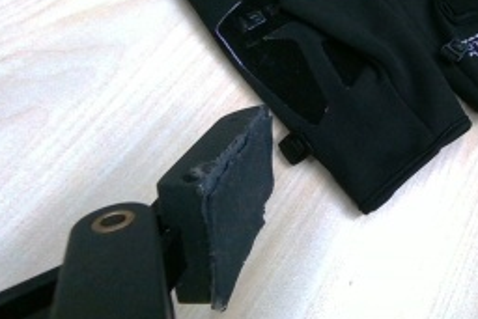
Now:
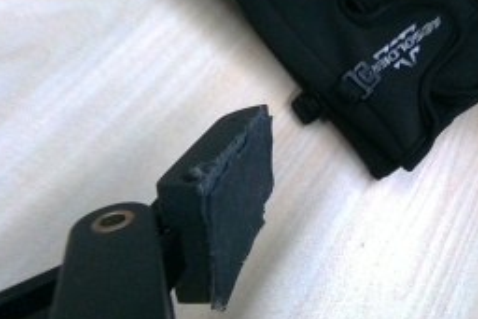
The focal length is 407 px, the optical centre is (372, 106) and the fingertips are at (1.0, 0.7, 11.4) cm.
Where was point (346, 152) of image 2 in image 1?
[333, 190]
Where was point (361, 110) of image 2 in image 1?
[346, 150]
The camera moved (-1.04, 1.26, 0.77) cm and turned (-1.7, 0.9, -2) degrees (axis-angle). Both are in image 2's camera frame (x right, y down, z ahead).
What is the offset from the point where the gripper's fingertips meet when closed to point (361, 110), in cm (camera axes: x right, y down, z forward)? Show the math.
Match in image 1: (346, 150)
Lens distortion: small
With the camera's turn undone = (346, 150) rotated by (1.7, -0.9, 2) degrees = (338, 137)
Shift in y = 137 - 110 = 27 px
Pixels from centre = 137 - 106 = 31 px
Depth = (focal length * move down - pixels from centre * move ahead) / shift = (407 * 1.26 - 31 * 0.77) / 27 = (512.82 - 23.87) / 27 = 488.95 / 27 = 18.1 cm
Right of the camera = (x - centre x) * depth / focal length = (361 - 372) * 18.1 / 407 = -0.5 cm
Down from the camera = (y - centre y) * depth / focal length = (110 - 106) * 18.1 / 407 = 0.2 cm
From the fingertips = (right, down, depth) - fingertips = (-0.5, 0.2, 18.1) - (1.0, 0.7, 11.4) = (-1.5, -0.5, 6.7) cm
Between the fingers? no
